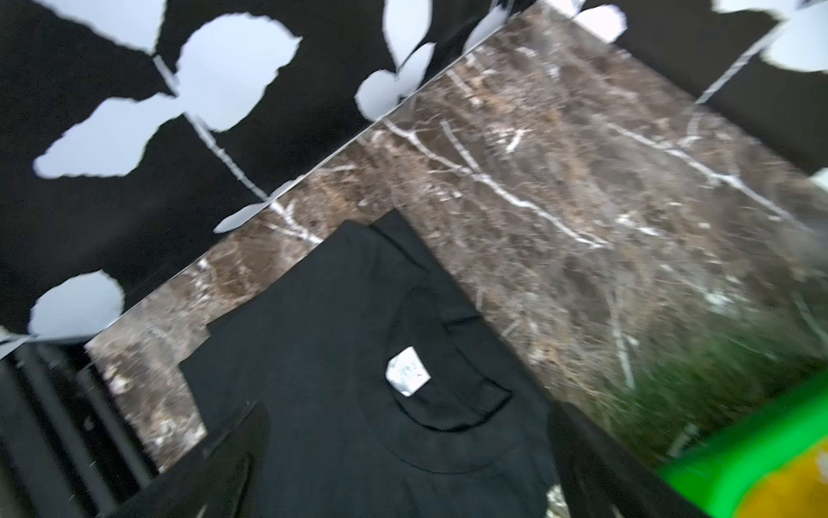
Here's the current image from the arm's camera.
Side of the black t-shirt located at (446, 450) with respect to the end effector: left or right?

Right

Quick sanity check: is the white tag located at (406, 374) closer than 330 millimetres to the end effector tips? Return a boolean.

True

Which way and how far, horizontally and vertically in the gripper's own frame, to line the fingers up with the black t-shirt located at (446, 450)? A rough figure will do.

Right: 3 centimetres, then down: 14 centimetres

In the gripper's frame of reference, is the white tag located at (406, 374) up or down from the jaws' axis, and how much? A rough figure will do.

Down: 11 centimetres

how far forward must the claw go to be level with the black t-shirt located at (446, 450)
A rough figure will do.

7 centimetres

